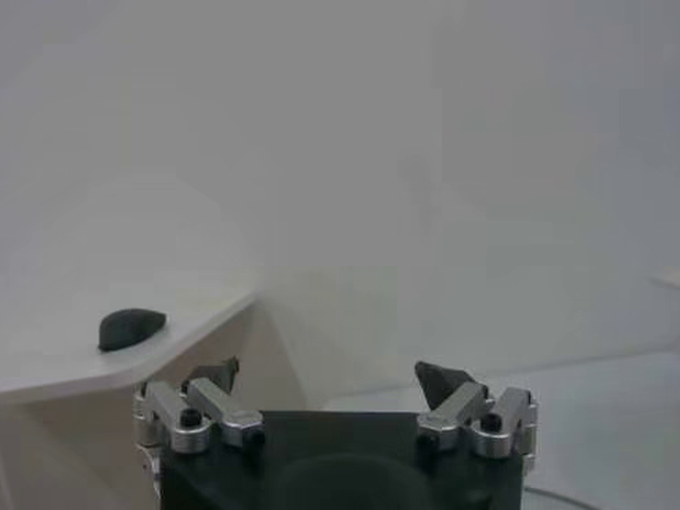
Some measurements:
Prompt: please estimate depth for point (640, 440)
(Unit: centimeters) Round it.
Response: 49 centimeters.

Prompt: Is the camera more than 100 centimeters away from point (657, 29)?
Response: No.

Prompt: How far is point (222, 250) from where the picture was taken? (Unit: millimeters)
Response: 740 millimeters.

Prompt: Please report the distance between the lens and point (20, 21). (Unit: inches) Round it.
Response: 28 inches.

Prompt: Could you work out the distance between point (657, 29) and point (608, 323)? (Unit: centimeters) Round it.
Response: 39 centimeters.

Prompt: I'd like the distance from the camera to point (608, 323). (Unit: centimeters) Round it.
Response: 67 centimeters.

